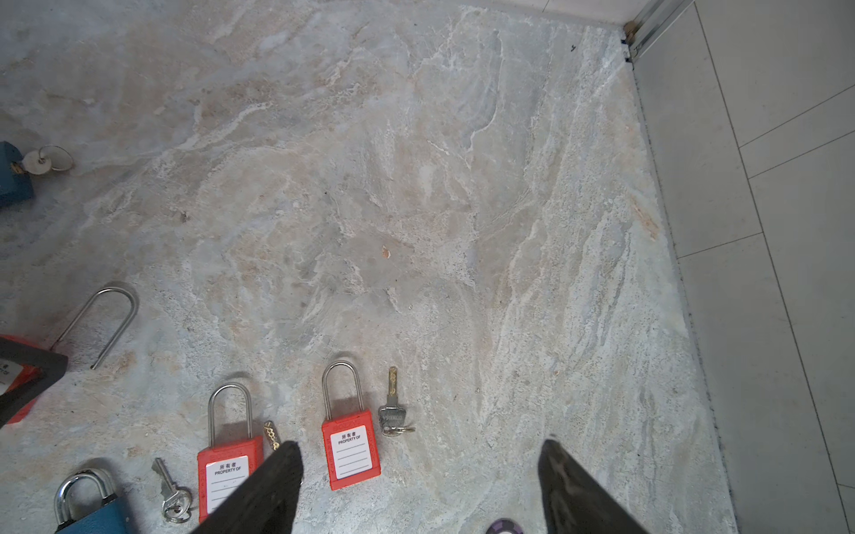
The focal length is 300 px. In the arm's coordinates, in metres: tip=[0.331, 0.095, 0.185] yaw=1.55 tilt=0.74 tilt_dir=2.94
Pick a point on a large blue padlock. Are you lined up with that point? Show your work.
Large blue padlock: at (114, 505)
Spot straight below the gripper: (376, 405)
Gap right in the picture ≈ -0.179 m
Gap up in the picture ≈ -0.056 m
Picture right, in the arm's axes = (cos(yaw), sin(yaw)) = (cos(1.55), sin(1.55)) = (0.021, 1.000)
Picture up, in the arm's axes = (-sin(yaw), cos(yaw)) = (-1.000, 0.021)
Move = gap right × picture right + gap up × picture up = -0.179 × (0.021, 1.000) + (-0.056) × (-1.000, 0.021) = (0.052, -0.180) m
Goal = tip + move = (0.331, 0.095) + (0.052, -0.180) = (0.383, -0.085) m
Distance to move = √(0.052² + (-0.180)²) = 0.187 m
Lined up (within 0.02 m)? 0.187 ≥ 0.02, so no
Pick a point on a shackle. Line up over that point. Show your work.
Shackle: at (343, 362)
Spot straight below the gripper: (376, 405)
Gap right in the picture ≈ -0.030 m
Gap up in the picture ≈ 0.033 m
Picture right, in the arm's axes = (cos(yaw), sin(yaw)) = (cos(1.55), sin(1.55)) = (0.021, 1.000)
Picture up, in the arm's axes = (-sin(yaw), cos(yaw)) = (-1.000, 0.021)
Move = gap right × picture right + gap up × picture up = -0.030 × (0.021, 1.000) + 0.033 × (-1.000, 0.021) = (-0.034, -0.029) m
Goal = tip + move = (0.331, 0.095) + (-0.034, -0.029) = (0.297, 0.066) m
Distance to move = √((-0.034)² + (-0.029)²) = 0.045 m
Lined up already (within 0.02 m)? 0.045 ≥ 0.02, so no
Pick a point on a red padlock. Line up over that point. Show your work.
Red padlock: at (348, 432)
Spot straight below the gripper: (376, 405)
Gap right in the picture ≈ -0.022 m
Gap up in the picture ≈ -0.016 m
Picture right, in the arm's axes = (cos(yaw), sin(yaw)) = (cos(1.55), sin(1.55)) = (0.021, 1.000)
Picture up, in the arm's axes = (-sin(yaw), cos(yaw)) = (-1.000, 0.021)
Move = gap right × picture right + gap up × picture up = -0.022 × (0.021, 1.000) + (-0.016) × (-1.000, 0.021) = (0.016, -0.022) m
Goal = tip + move = (0.331, 0.095) + (0.016, -0.022) = (0.347, 0.073) m
Distance to move = √(0.016² + (-0.022)²) = 0.027 m
Lined up already (within 0.02 m)? 0.027 ≥ 0.02, so no
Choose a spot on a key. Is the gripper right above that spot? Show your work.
Key: at (176, 495)
Spot straight below the gripper: (376, 405)
Gap right in the picture ≈ -0.145 m
Gap up in the picture ≈ -0.056 m
Picture right, in the arm's axes = (cos(yaw), sin(yaw)) = (cos(1.55), sin(1.55)) = (0.021, 1.000)
Picture up, in the arm's axes = (-sin(yaw), cos(yaw)) = (-1.000, 0.021)
Move = gap right × picture right + gap up × picture up = -0.145 × (0.021, 1.000) + (-0.056) × (-1.000, 0.021) = (0.053, -0.146) m
Goal = tip + move = (0.331, 0.095) + (0.053, -0.146) = (0.384, -0.051) m
Distance to move = √(0.053² + (-0.146)²) = 0.155 m
Lined up (within 0.02 m)? 0.155 ≥ 0.02, so no
